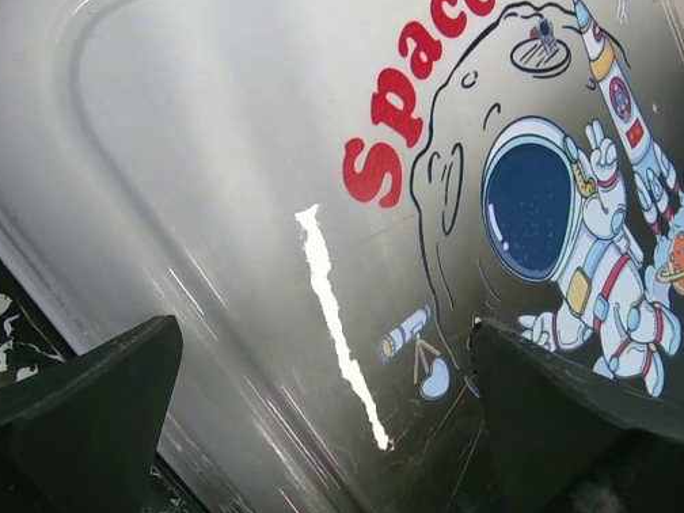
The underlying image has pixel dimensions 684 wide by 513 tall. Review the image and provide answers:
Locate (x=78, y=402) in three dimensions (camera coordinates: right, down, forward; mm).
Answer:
(-45, 25, 89)

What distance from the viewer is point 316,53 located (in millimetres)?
192

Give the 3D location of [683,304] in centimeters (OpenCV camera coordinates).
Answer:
(21.2, 3.0, 33.0)

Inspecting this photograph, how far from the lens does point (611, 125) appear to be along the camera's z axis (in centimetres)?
29.5

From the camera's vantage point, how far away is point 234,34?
174 millimetres

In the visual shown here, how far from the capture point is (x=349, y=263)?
0.640 ft

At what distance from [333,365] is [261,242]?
0.051m

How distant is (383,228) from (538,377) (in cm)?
11.2

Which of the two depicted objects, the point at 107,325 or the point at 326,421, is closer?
the point at 107,325

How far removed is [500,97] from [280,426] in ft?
0.576

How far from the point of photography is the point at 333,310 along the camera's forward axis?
190mm

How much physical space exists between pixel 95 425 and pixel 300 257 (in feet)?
0.322

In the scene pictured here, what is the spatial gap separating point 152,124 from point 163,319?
6.1 cm

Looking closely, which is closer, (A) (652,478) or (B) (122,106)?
(A) (652,478)

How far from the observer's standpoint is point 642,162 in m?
0.312

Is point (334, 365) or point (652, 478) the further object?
point (334, 365)

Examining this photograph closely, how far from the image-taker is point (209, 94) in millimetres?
168

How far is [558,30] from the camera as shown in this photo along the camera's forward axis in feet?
0.891

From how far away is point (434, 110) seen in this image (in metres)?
0.223

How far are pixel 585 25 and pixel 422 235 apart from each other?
0.165m

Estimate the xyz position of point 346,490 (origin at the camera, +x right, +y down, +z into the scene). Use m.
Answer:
(0.002, 0.085, 0.191)

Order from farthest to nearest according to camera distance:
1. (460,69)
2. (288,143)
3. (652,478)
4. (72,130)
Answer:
(460,69)
(288,143)
(72,130)
(652,478)

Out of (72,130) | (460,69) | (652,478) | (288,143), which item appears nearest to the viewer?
(652,478)
